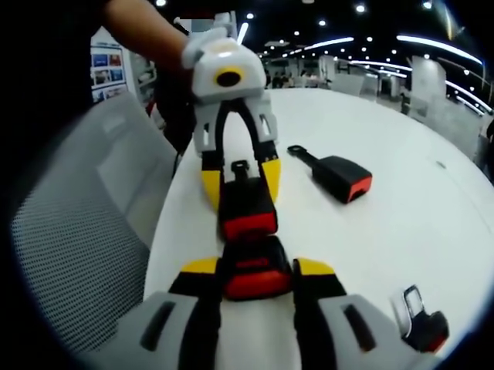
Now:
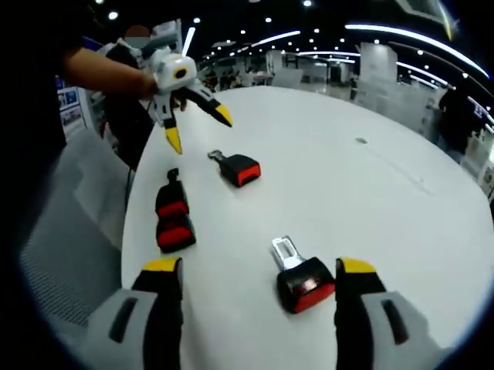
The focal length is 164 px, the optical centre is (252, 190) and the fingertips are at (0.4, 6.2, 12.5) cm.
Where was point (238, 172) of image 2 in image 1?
[350, 184]
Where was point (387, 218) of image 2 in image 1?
out of view
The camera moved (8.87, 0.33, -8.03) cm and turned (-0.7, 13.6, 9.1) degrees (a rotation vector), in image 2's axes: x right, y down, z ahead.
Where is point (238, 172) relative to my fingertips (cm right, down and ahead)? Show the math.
Same point in image 1: (350, 184)
Lens distortion: too large to triangulate
Estimated depth ≈ 25.7 cm
Right of the camera = (x − centre x) × depth ÷ focal length = (238 − 252) × 25.7 ÷ 164 = -2.2 cm
Down from the camera = (y − centre y) × depth ÷ focal length = (172 − 190) × 25.7 ÷ 164 = -2.8 cm
Offset = (right, down, depth) − fingertips = (-2.2, -2.8, 25.7) − (0.4, 6.2, 12.5) = (-2.6, -9.0, 13.2) cm
Between the fingers? no
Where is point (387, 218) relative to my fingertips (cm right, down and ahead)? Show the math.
Same point in image 1: out of view, so can't triangulate
Estimated depth ≈ 19.2 cm
Right of the camera ≈ 21.4 cm
Down from the camera ≈ 4.5 cm
Offset = (right, down, depth) − fingertips = (21.4, 4.5, 19.2) − (0.4, 6.2, 12.5) = (21.0, -1.7, 6.7) cm
Between the fingers? no
